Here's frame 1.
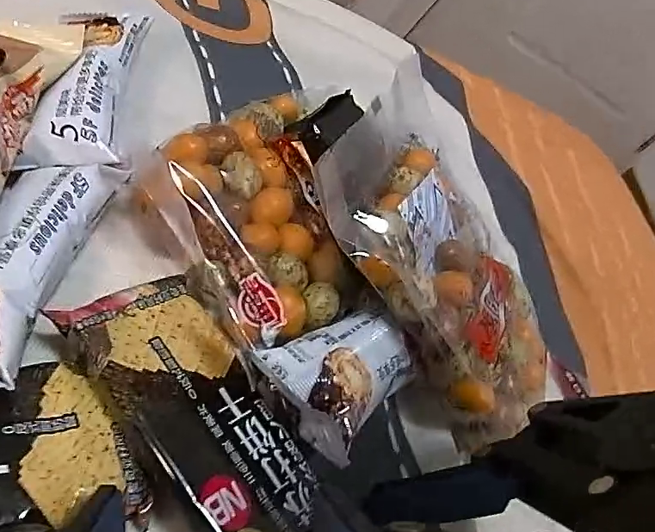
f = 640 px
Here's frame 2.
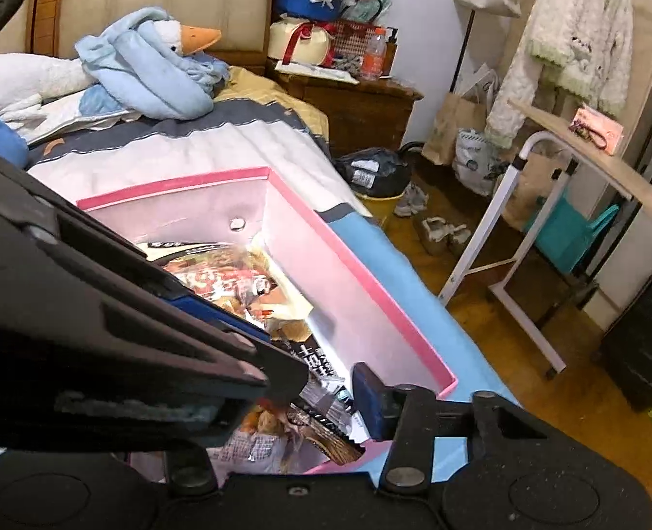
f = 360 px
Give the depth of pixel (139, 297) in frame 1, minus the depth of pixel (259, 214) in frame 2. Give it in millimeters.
-205 mm
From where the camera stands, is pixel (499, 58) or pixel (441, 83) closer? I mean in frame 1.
pixel (441, 83)
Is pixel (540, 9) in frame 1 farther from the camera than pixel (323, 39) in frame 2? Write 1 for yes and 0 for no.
1
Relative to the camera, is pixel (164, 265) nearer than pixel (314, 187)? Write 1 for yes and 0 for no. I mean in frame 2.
1
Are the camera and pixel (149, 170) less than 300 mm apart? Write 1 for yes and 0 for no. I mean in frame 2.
0
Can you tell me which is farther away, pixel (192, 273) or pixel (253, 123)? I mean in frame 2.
pixel (253, 123)
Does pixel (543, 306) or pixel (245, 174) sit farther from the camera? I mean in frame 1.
pixel (543, 306)
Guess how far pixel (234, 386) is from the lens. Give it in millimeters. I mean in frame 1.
206 mm
